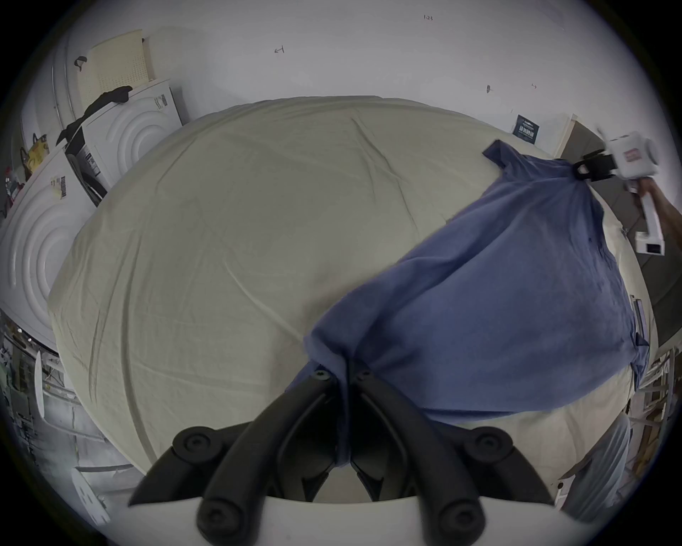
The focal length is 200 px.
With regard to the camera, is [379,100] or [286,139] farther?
[379,100]

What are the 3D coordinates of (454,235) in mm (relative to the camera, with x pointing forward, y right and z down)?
(170, 107, -36)

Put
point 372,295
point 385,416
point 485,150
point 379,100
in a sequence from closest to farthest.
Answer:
point 385,416, point 372,295, point 485,150, point 379,100

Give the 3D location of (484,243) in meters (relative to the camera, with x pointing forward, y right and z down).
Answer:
(0.171, 0.145, -0.031)

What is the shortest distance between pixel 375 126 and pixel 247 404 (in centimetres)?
48.4

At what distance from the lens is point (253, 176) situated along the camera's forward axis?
24.5cm

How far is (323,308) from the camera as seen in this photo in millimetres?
146

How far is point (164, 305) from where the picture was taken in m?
0.144

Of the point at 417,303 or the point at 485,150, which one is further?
the point at 485,150

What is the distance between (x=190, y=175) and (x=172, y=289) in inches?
10.02

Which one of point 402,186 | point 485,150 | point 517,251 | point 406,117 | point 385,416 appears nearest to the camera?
point 385,416

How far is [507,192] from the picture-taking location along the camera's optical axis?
0.722 feet

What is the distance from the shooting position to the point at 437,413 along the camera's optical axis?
104 mm

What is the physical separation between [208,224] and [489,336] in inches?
11.90

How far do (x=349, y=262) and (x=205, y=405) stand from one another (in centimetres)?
16.1

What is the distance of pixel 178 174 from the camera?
282mm

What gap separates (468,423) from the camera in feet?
0.321

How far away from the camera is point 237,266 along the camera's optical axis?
16.6 centimetres

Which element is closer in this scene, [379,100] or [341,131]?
[341,131]

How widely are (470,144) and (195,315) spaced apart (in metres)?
0.573

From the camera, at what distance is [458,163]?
0.890 feet

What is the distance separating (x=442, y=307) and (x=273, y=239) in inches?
6.18

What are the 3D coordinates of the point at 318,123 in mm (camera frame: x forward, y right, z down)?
(360, -50, -328)
